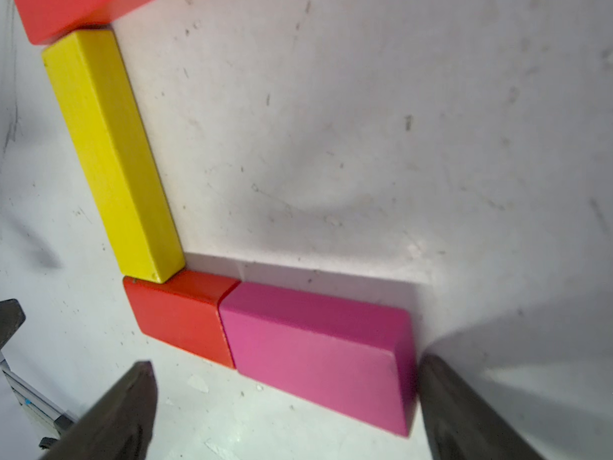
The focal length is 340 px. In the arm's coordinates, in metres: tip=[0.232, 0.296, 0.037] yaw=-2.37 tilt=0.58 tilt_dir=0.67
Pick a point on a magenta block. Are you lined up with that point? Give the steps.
Magenta block: pixel (328, 349)
Going straight down, the gripper lands at: (301, 356)
Error right in the picture ~ 0.008 m
Error up in the picture ~ 0.007 m
Picture right, in the arm's axes = (cos(yaw), sin(yaw)) = (cos(-2.37), sin(-2.37)) = (-0.717, -0.697)
Picture up, in the arm's axes = (-sin(yaw), cos(yaw)) = (0.697, -0.717)
Move = error right * picture right + error up * picture up = 0.008 * (-0.717, -0.697) + 0.007 * (0.697, -0.717) = (-0.001, -0.011) m
Goal = tip + move = (0.232, 0.296) + (-0.001, -0.011) = (0.231, 0.285) m
Distance to move = sqrt((-0.001)**2 + (-0.011)**2) = 0.011 m
Lined up (within 0.02 m)? 0.011 < 0.02, so yes
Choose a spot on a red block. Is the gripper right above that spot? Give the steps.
Red block: pixel (175, 308)
Going straight down, the gripper lands at: (301, 356)
Error right in the picture ~ -0.056 m
Error up in the picture ~ -0.009 m, ignoring height (the point only appears above the landing spot because of the viewpoint)
Picture right, in the arm's axes = (cos(yaw), sin(yaw)) = (cos(-2.37), sin(-2.37)) = (-0.717, -0.697)
Picture up, in the arm's axes = (-sin(yaw), cos(yaw)) = (0.697, -0.717)
Move = error right * picture right + error up * picture up = -0.056 * (-0.717, -0.697) + (-0.009) * (0.697, -0.717) = (0.034, 0.045) m
Goal = tip + move = (0.232, 0.296) + (0.034, 0.045) = (0.266, 0.341) m
Distance to move = sqrt(0.034**2 + 0.045**2) = 0.056 m
Lined up (within 0.02 m)? 0.056 >= 0.02, so no
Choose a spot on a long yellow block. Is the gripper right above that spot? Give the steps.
Long yellow block: pixel (82, 60)
Going straight down, the gripper lands at: (301, 356)
Error right in the picture ~ -0.084 m
Error up in the picture ~ 0.075 m
Picture right, in the arm's axes = (cos(yaw), sin(yaw)) = (cos(-2.37), sin(-2.37)) = (-0.717, -0.697)
Picture up, in the arm's axes = (-sin(yaw), cos(yaw)) = (0.697, -0.717)
Move = error right * picture right + error up * picture up = -0.084 * (-0.717, -0.697) + 0.075 * (0.697, -0.717) = (0.113, 0.005) m
Goal = tip + move = (0.232, 0.296) + (0.113, 0.005) = (0.345, 0.301) m
Distance to move = sqrt(0.113**2 + 0.005**2) = 0.113 m
Lined up (within 0.02 m)? 0.113 >= 0.02, so no
